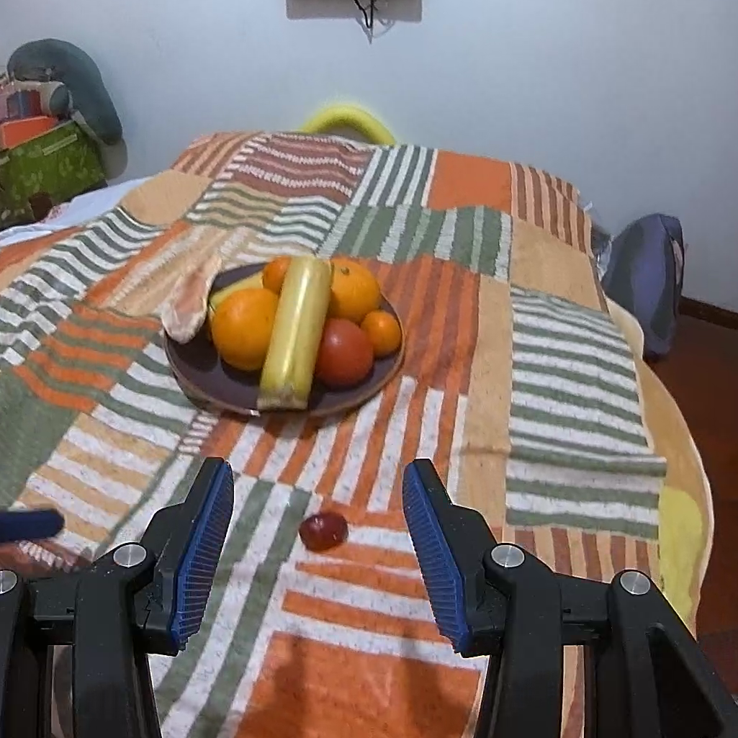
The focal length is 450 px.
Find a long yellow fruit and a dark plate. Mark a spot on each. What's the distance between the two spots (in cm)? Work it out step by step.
Long yellow fruit: pixel (285, 381), depth ≈ 27.4 cm
Dark plate: pixel (205, 378), depth ≈ 32.3 cm
Offset across the image ≈ 6.3 cm
Depth offset = 32.3 - 27.4 = 4.9 cm
Total distance = √(offset across the image² + depth offset²) = √(6.3² + 4.9²) = 8.0 cm
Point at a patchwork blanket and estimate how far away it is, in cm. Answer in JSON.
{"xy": [317, 697], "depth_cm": 17.5}
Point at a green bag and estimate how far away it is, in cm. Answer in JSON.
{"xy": [57, 163], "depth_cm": 131.7}
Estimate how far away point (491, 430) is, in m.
0.295
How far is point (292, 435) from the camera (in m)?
0.298
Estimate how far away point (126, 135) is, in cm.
147.5
